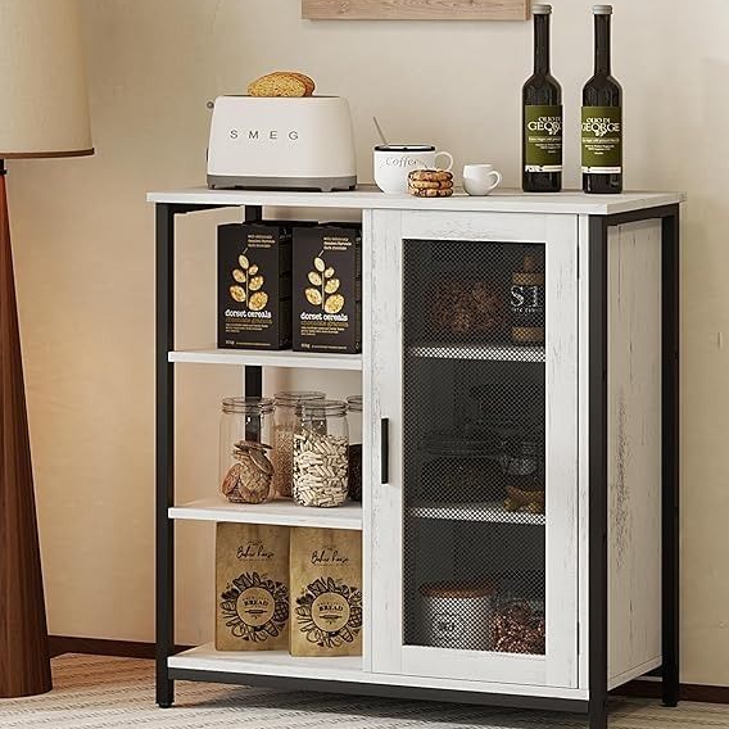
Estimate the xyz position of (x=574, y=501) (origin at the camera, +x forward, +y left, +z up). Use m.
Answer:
(5.32, -0.38, -0.25)

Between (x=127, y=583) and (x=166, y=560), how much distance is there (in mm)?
795

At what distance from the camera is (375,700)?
5876 millimetres

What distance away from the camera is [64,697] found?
19.6ft

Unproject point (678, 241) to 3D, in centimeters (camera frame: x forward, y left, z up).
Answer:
(574, -61, 24)

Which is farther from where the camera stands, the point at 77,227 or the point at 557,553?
the point at 77,227

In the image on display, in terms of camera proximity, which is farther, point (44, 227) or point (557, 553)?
point (44, 227)

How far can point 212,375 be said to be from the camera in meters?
6.38

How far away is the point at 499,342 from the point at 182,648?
1.43 metres

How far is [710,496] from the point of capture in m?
5.87

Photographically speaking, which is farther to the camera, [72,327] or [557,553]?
[72,327]

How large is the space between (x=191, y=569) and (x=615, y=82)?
5.18 feet

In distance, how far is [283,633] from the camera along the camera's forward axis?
5.87m

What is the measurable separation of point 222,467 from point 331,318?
0.45m

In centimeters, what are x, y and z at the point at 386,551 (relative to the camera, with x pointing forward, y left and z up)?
(552, -4, -35)

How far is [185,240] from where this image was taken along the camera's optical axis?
20.9 ft

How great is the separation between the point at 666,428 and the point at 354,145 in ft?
2.99

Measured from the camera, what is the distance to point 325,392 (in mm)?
6186

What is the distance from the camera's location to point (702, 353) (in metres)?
5.83

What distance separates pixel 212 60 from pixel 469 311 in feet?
3.81

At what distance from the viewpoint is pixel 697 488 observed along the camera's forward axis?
5.88 m
